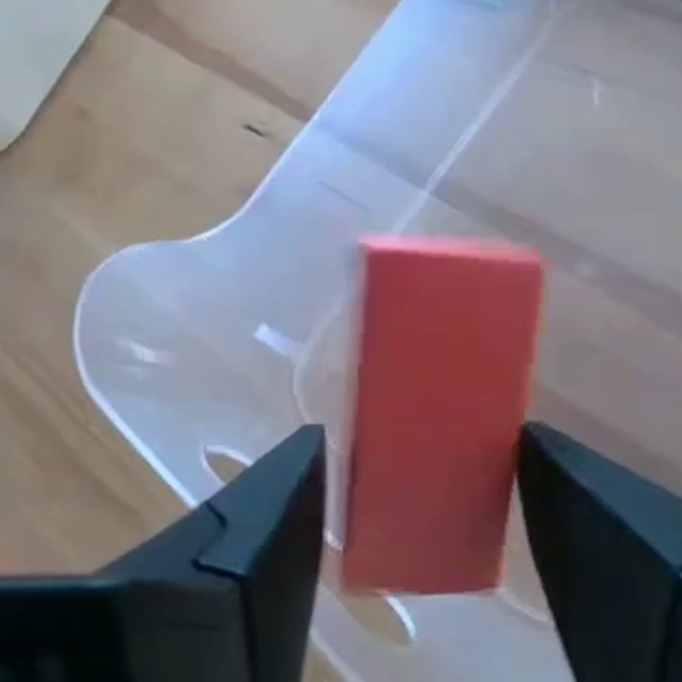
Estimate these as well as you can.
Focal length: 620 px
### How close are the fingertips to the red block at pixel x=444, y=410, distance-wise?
1.5 cm

